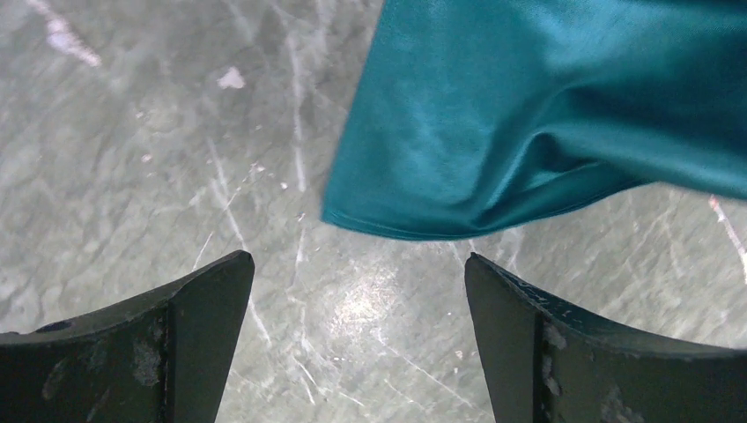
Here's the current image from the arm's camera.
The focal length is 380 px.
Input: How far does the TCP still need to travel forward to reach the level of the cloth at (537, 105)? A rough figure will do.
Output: 4 inches
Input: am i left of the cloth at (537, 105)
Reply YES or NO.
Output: YES
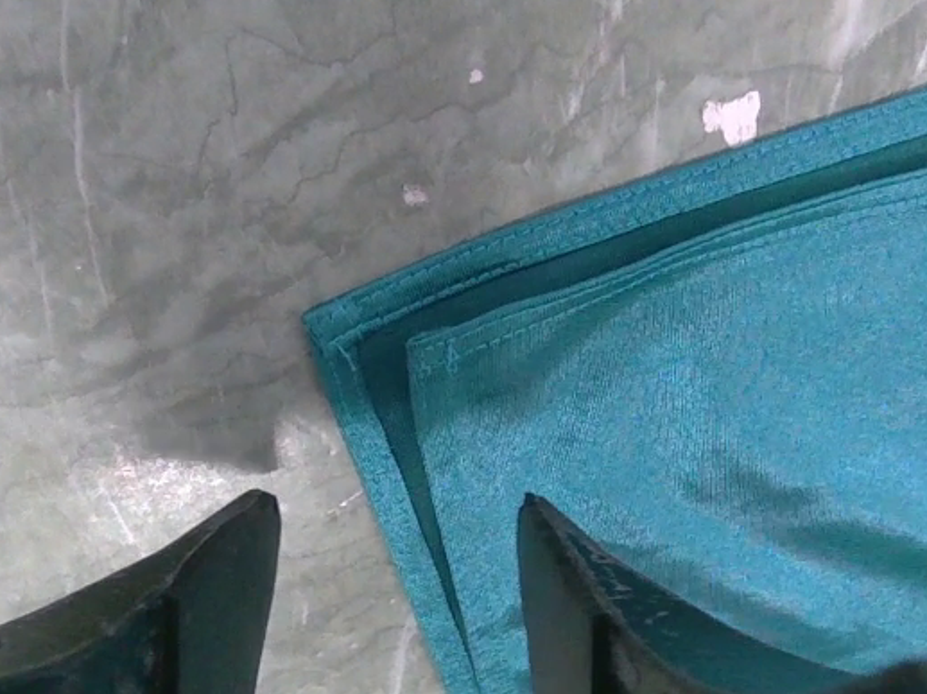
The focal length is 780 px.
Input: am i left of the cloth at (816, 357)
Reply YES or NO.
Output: YES
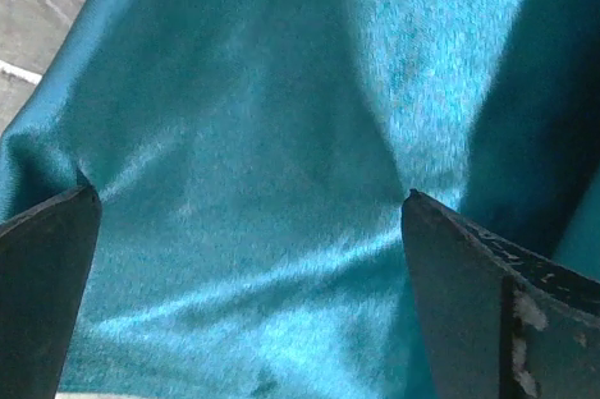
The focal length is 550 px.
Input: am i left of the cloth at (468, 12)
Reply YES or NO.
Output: YES
